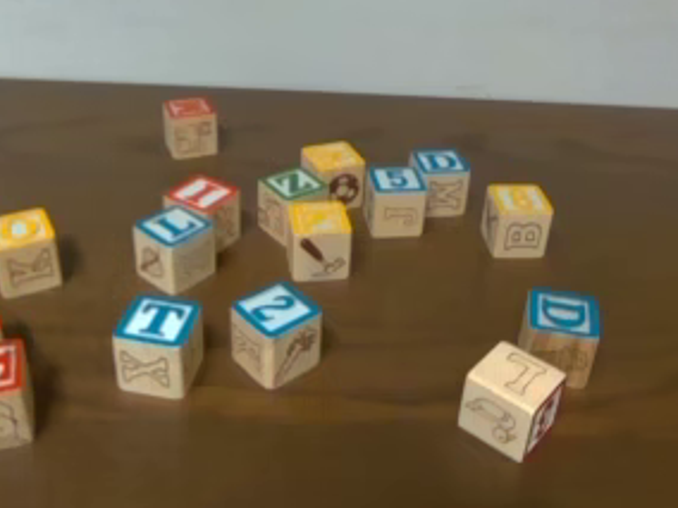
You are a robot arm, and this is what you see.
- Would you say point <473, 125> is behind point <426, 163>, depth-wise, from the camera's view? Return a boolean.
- True
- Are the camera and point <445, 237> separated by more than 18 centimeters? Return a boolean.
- True
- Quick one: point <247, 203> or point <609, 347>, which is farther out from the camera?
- Point <247, 203> sits farther back.
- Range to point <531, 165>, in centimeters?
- Roughly 53.5 centimeters from the viewpoint.
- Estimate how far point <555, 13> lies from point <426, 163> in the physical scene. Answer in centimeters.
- About 21.7 centimeters, straight-line.
